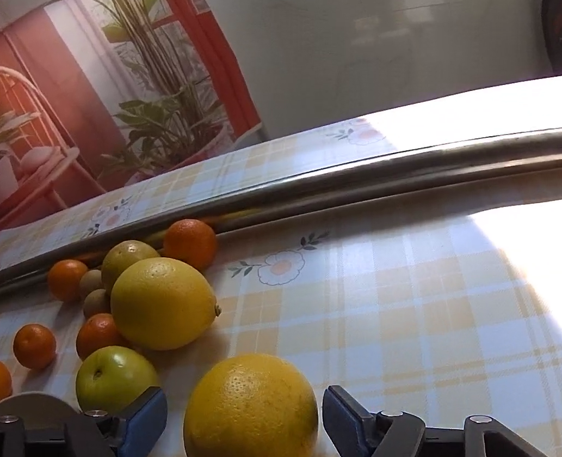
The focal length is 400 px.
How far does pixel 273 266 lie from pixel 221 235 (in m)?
0.063

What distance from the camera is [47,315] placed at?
315 mm

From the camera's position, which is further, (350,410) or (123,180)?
(123,180)

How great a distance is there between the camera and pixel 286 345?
0.691 ft

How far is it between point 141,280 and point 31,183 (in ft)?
2.609

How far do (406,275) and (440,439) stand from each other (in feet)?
0.472

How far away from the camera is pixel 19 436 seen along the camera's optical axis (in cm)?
6.7

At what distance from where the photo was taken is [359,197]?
0.268 m

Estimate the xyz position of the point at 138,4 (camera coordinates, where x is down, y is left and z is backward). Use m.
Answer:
(-0.572, 0.330, -0.857)

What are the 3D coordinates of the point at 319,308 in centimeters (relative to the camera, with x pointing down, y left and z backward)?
(4.4, -2.1, -22.3)

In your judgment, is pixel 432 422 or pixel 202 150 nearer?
pixel 432 422

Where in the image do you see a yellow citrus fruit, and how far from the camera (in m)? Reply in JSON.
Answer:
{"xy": [250, 423], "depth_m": 0.112}

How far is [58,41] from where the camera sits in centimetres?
76.5

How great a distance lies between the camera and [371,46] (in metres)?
1.205

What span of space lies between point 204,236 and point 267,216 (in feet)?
0.150

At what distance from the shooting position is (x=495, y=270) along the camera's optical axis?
0.653 ft

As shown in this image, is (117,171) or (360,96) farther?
(360,96)

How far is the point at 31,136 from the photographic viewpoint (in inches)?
31.19
